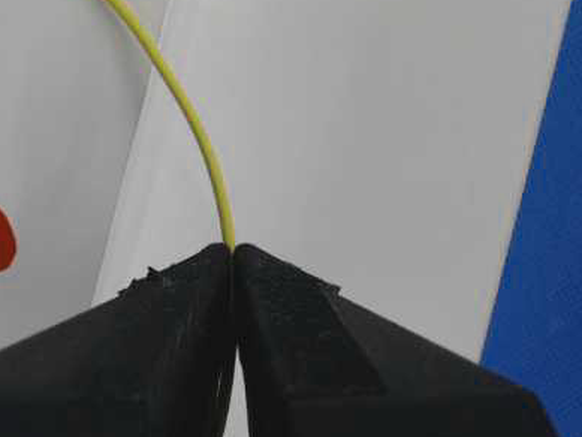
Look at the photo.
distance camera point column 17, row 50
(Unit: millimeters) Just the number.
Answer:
179
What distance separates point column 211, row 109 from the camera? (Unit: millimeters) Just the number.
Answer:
206
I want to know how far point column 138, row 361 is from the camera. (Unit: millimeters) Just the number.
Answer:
87
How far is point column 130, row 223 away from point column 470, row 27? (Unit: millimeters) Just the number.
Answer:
86
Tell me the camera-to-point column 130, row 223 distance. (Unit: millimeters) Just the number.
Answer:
204
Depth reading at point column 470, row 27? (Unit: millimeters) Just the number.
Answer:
213
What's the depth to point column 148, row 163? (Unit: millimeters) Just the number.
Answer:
205
